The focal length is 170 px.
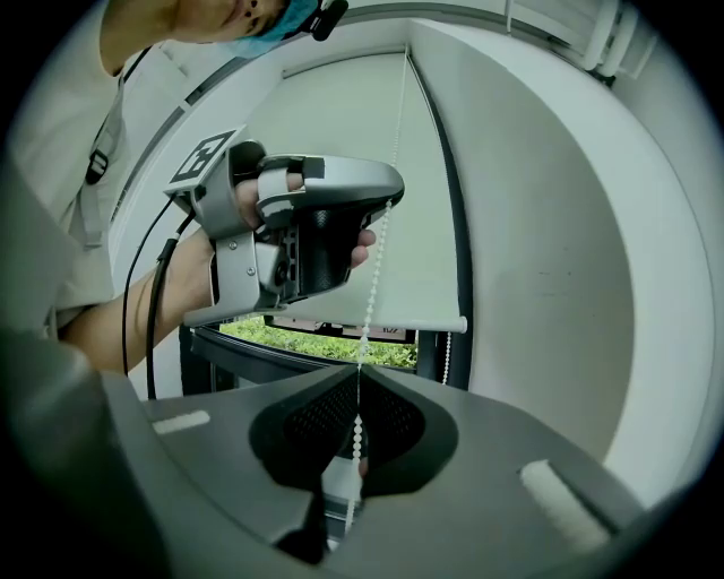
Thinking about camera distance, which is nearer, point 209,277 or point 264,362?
point 209,277

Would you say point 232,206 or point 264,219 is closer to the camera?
point 232,206

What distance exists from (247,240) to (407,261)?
0.217 m

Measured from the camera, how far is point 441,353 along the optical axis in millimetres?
271

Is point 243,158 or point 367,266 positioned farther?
point 367,266

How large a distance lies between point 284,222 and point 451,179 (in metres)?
0.340

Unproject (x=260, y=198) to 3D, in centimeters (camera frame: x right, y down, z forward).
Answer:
(-6.5, -5.6, 9.3)

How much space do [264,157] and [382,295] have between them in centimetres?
21.4

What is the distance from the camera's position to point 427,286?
0.803 ft

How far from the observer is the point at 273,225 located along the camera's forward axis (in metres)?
0.114

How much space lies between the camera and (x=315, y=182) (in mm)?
93

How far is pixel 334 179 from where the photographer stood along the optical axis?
0.314ft

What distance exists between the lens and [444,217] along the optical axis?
264 millimetres

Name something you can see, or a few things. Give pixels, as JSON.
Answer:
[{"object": "bead chain", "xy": [372, 295]}]

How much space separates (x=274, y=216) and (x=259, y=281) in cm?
4.7

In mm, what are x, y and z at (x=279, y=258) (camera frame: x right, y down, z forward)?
(-52, -17, 99)

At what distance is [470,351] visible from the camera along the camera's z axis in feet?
0.740

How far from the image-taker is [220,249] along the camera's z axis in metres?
0.087
